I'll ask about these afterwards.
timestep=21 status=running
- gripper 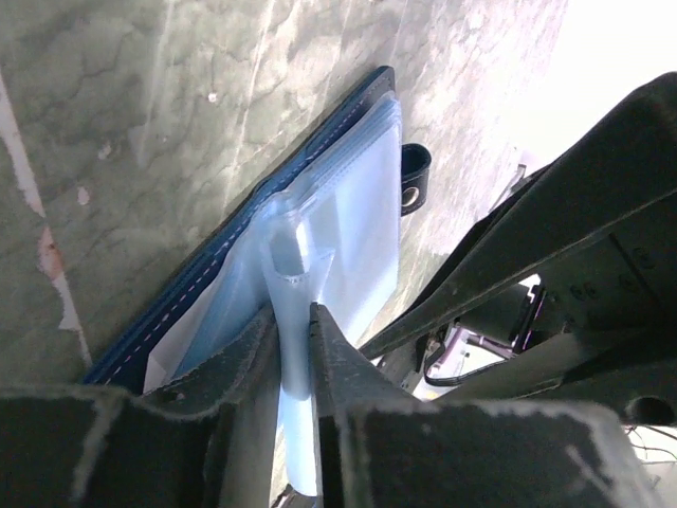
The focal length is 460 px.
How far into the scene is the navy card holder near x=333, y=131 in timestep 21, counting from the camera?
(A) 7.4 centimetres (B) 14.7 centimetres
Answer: B
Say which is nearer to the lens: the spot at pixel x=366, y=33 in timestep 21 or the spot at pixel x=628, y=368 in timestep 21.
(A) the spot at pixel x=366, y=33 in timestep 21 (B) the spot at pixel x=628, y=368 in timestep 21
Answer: B
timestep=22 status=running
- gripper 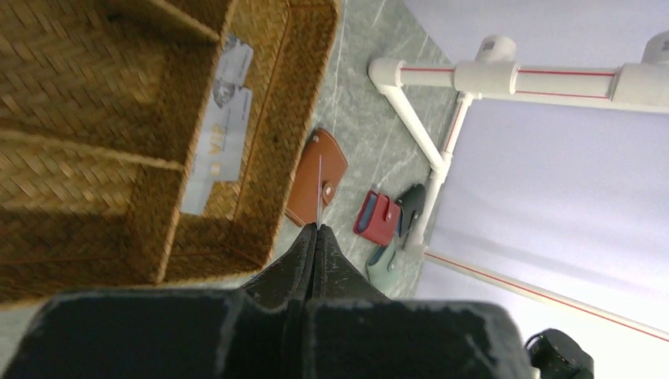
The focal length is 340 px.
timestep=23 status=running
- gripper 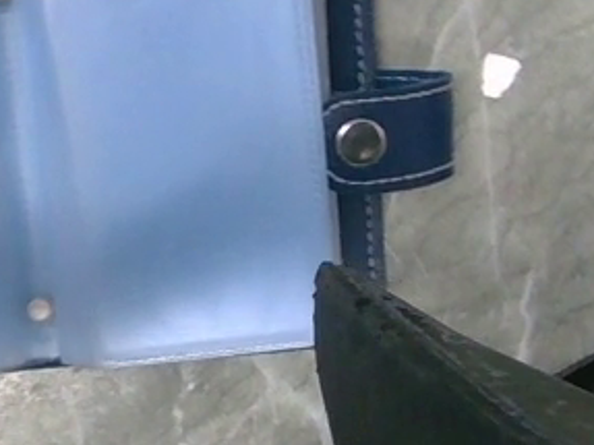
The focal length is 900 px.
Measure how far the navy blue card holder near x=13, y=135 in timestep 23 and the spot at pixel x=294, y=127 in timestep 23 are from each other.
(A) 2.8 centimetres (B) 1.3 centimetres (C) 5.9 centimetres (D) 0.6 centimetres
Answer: C
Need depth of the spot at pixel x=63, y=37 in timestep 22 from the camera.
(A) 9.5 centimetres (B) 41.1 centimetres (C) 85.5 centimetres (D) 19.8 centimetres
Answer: D
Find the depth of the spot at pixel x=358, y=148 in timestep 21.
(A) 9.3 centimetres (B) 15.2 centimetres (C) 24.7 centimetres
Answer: B
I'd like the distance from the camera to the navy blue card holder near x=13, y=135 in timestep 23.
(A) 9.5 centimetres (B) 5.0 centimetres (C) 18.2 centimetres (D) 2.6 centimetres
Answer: C
